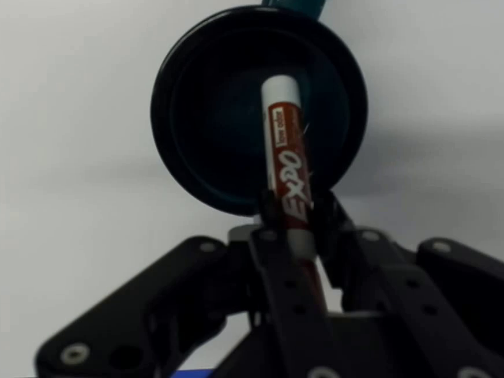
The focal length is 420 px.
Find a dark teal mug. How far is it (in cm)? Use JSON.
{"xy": [255, 42], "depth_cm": 21.1}
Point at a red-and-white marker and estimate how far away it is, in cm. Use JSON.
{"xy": [288, 176], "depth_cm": 17.2}
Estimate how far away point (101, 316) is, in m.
0.093
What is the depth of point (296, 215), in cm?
16.1
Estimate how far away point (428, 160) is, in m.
0.305
